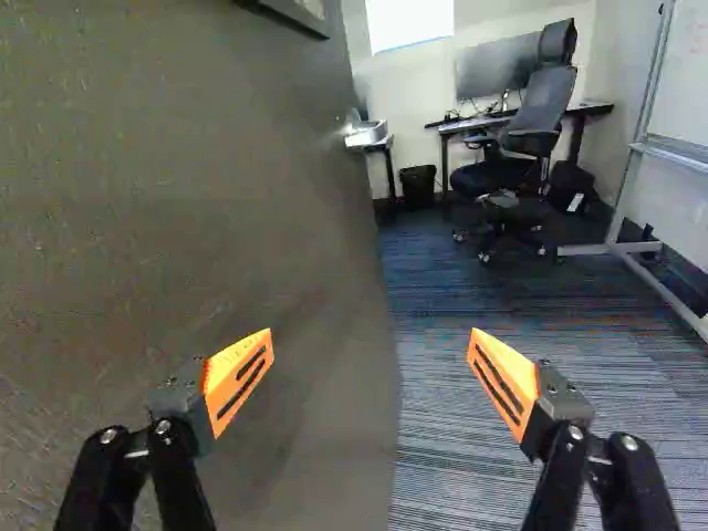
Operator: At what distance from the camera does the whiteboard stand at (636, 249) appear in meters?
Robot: Depth: 1.50 m.
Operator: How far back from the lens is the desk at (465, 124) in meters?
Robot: 2.24 m from the camera.
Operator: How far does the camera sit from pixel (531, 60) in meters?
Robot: Pixel (531, 60) sits about 2.07 m away.
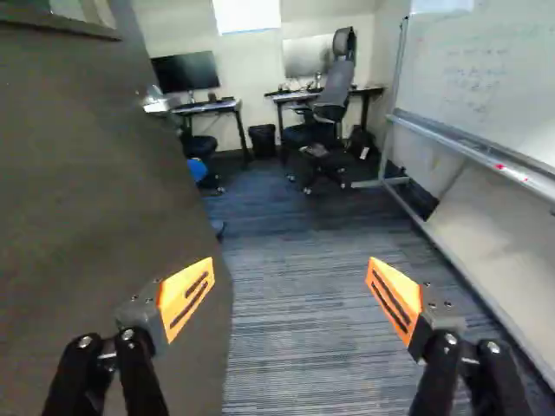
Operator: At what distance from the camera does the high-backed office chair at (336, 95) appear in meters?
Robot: Depth: 1.78 m.
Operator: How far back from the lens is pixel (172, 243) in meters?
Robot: 0.63 m from the camera.
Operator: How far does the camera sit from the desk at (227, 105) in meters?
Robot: The desk at (227, 105) sits about 2.39 m away.
